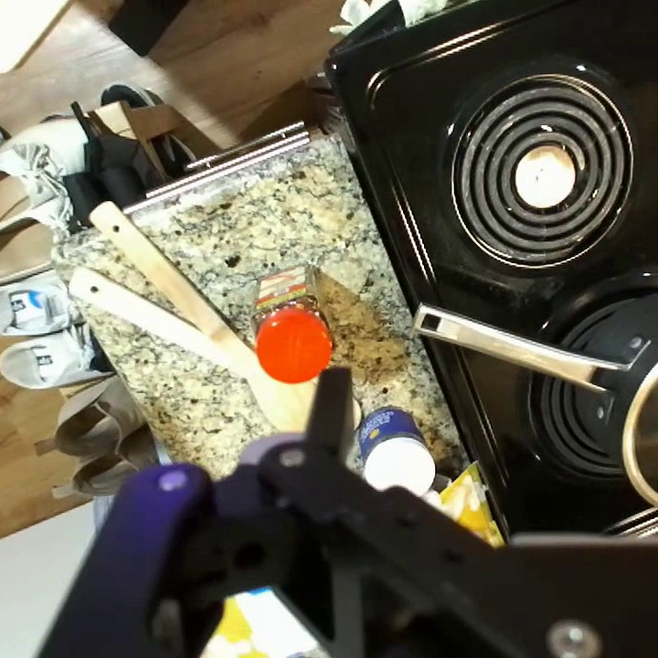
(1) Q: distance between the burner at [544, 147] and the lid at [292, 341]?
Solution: 268 mm
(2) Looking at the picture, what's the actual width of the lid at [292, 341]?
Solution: 55 mm
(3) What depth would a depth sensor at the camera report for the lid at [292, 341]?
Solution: 497 mm
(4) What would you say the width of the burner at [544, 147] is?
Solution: 165 mm
